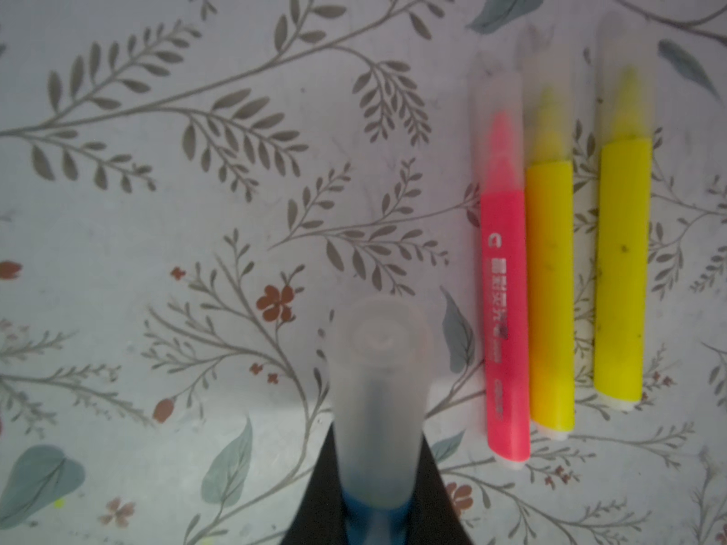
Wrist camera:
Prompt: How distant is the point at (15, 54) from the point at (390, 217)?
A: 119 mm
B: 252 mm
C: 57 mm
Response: A: 119 mm

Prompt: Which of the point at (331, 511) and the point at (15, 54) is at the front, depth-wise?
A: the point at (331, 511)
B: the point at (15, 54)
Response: A: the point at (331, 511)

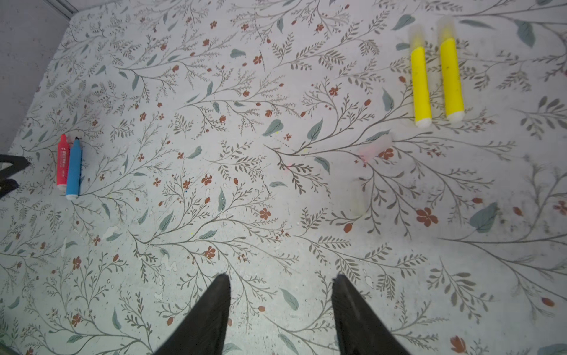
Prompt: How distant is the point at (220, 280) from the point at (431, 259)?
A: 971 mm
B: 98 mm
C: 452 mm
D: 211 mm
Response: D: 211 mm

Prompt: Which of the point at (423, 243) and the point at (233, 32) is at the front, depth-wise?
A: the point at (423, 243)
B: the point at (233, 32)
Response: A: the point at (423, 243)

